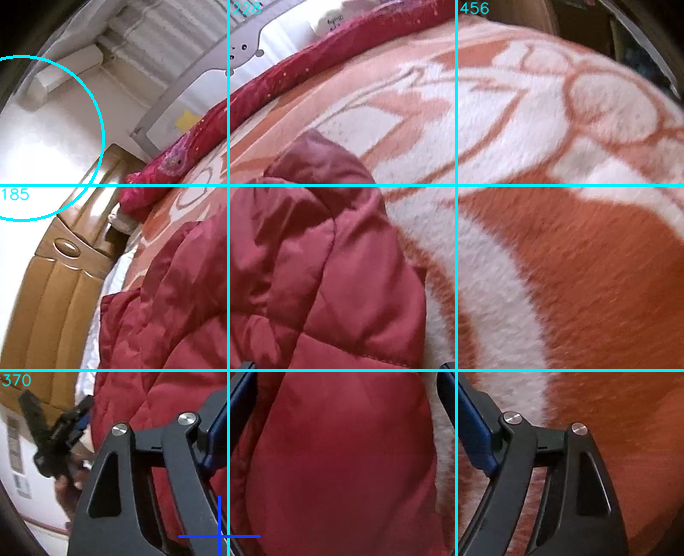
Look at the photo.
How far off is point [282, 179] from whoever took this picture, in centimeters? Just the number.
16.0
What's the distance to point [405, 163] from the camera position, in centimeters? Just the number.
25.2
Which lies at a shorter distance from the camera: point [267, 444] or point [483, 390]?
point [267, 444]
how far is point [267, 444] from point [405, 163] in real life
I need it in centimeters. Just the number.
27.4
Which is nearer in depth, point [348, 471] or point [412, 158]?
point [348, 471]
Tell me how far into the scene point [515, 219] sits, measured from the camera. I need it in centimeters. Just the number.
15.5
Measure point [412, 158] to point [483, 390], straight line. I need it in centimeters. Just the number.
23.4
